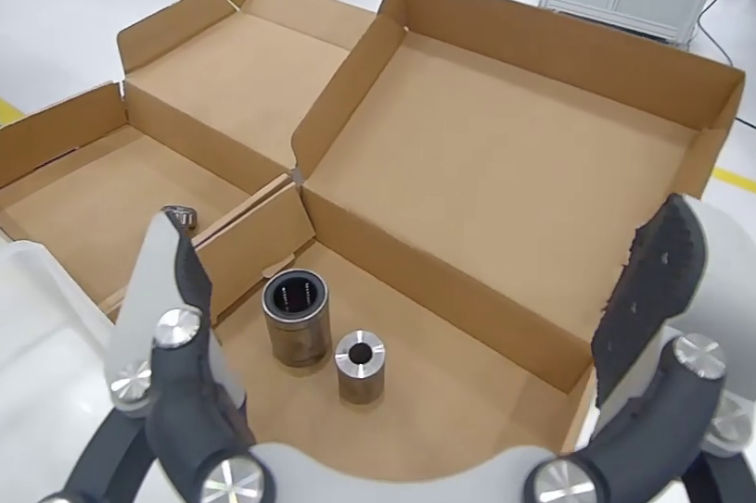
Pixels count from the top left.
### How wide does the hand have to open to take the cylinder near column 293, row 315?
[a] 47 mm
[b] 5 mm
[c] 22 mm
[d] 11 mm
a

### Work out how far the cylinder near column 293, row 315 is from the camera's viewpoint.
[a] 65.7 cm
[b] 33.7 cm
b

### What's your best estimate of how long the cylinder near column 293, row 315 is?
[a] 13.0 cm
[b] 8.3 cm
b

